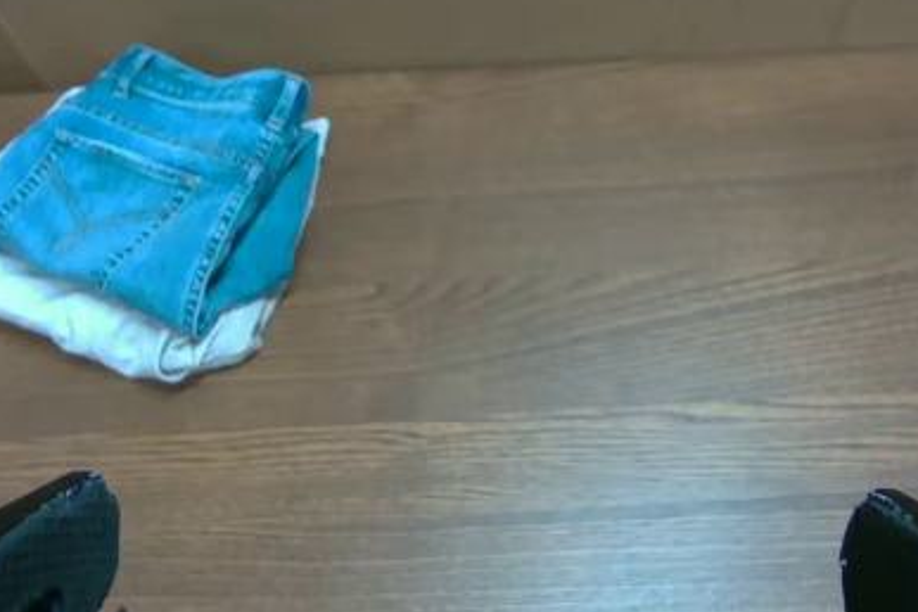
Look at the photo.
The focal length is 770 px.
Depth estimate for the pocket at (x=96, y=198), please. 23.8 in
What is the Euclidean distance between the pocket at (x=96, y=198) and the denim at (x=143, y=195)? 1.5 in
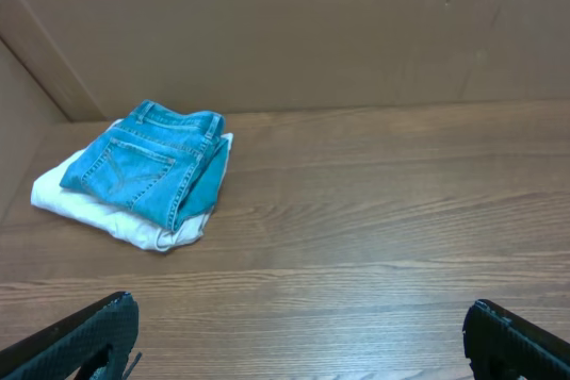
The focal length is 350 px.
Depth estimate for the waistband at (x=204, y=120), please. 25.0 in
What is the Euclidean distance between the pocket at (x=128, y=168) and the waistband at (x=204, y=120)? 6.2 in
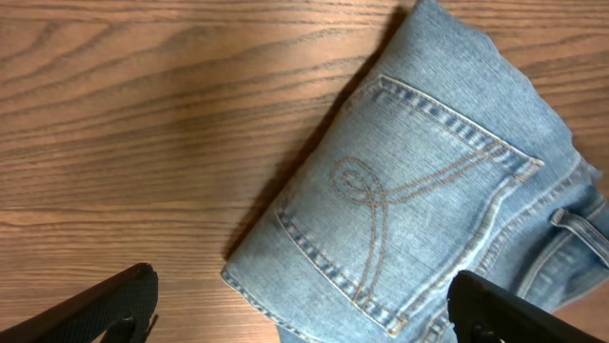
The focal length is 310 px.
Depth estimate for the denim at (x=441, y=187), please. 7.1 in
What is the Euclidean distance between the denim at (x=441, y=187) and the pocket at (x=392, y=196)? 1.1 in
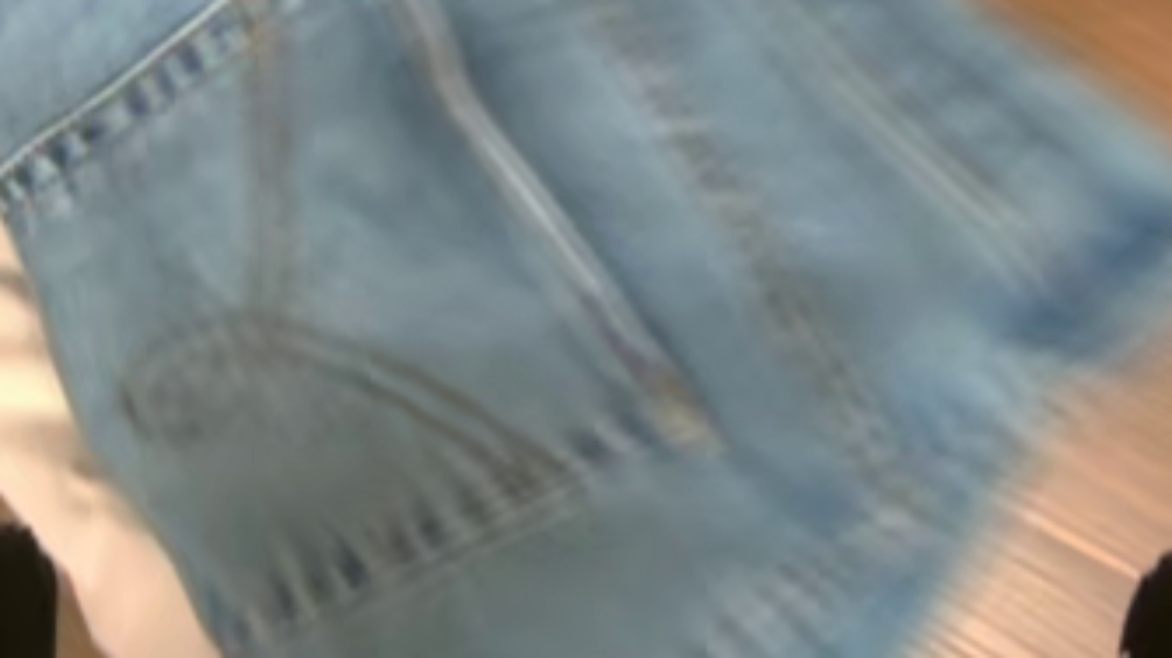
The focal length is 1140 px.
Depth estimate for the waistband at (x=61, y=15), please. 9.8 in
What is the Euclidean distance between the pocket at (x=365, y=362) and the denim at (x=575, y=218)? 2.2 in
